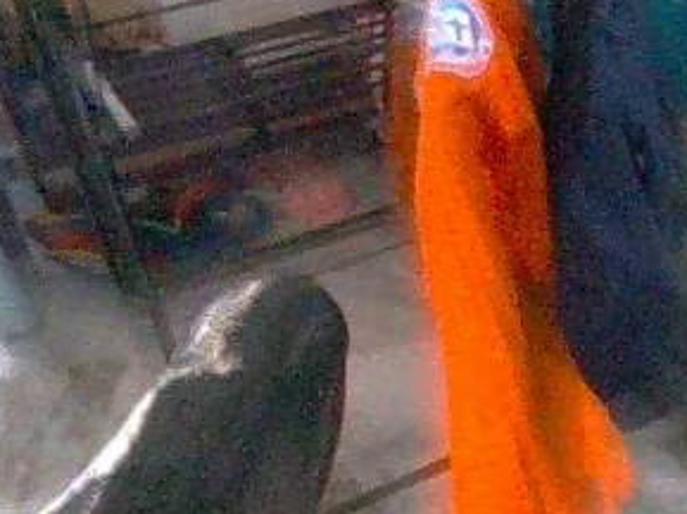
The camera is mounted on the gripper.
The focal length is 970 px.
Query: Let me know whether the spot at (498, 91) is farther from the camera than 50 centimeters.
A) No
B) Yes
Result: B
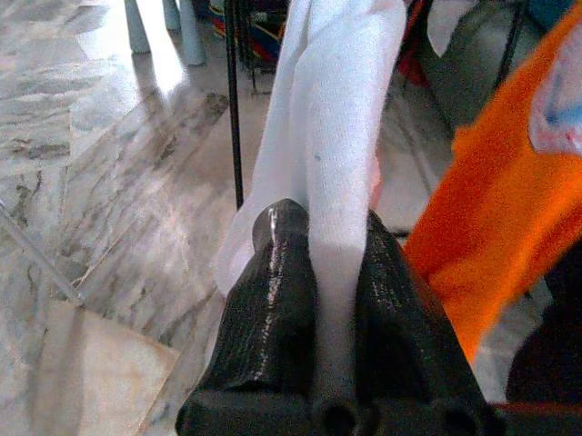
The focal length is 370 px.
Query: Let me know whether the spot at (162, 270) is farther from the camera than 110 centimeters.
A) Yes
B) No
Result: B
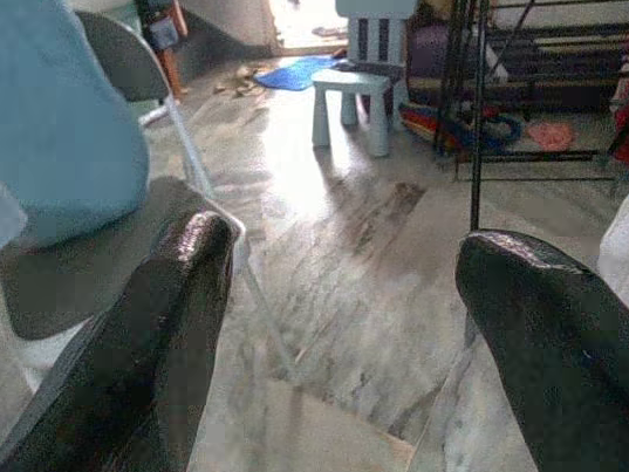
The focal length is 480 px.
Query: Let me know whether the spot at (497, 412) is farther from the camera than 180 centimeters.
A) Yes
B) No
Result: B
